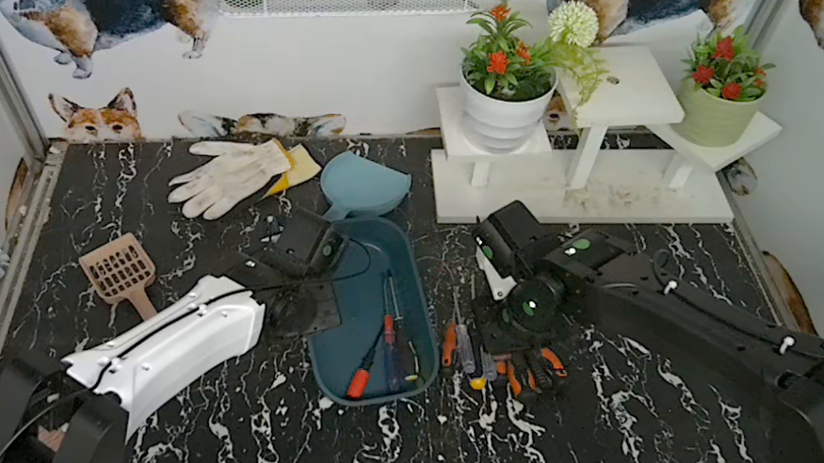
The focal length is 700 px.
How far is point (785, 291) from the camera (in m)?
1.084
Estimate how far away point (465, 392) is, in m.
0.934
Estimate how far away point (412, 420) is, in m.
0.915
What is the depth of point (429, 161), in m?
1.204
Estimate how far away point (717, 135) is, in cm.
100.5
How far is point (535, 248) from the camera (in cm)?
70.5
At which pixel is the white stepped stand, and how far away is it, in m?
(613, 147), 1.235 m
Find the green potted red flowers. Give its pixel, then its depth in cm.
(727, 79), 93.4 cm
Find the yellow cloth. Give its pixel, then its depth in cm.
(301, 167), 119.4 cm
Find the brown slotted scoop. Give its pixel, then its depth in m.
(122, 269), 1.068 m
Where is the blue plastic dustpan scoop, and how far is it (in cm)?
(351, 184), 117.0 cm
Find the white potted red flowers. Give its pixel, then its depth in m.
(507, 80), 0.891 m
